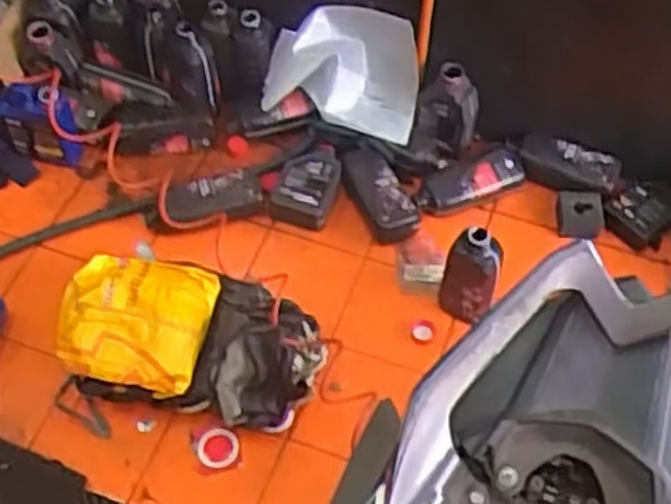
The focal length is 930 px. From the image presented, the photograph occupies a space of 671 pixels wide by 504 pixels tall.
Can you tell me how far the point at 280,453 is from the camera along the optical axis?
5.053 feet

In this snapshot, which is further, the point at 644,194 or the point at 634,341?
the point at 644,194

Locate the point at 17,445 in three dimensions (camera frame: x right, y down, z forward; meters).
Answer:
(-0.503, 0.306, 1.496)

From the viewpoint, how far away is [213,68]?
5.998ft

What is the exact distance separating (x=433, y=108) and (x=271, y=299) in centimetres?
53.4

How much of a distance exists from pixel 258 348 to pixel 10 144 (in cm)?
69.2

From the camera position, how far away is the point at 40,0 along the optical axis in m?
1.833

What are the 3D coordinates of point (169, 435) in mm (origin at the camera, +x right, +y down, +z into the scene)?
(-273, 301, 1545)

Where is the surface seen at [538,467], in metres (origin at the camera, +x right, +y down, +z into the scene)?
(0.169, 0.179, 0.771)

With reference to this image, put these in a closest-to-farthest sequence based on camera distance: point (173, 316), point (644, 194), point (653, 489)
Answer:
1. point (653, 489)
2. point (173, 316)
3. point (644, 194)

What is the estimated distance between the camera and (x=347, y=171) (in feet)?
5.694

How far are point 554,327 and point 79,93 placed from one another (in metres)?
1.335

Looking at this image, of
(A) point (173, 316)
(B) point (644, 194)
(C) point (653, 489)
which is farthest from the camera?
(B) point (644, 194)

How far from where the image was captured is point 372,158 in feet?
5.778

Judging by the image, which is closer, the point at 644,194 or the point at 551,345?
the point at 551,345

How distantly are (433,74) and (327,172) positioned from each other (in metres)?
0.274

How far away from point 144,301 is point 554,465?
35.13 inches

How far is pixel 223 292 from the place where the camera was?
154.2cm

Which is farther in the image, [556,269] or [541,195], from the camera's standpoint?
[541,195]

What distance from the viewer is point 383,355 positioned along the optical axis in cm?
162.7

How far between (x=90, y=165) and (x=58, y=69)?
195 millimetres

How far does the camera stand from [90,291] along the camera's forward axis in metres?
1.525

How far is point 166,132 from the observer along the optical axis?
1853 millimetres
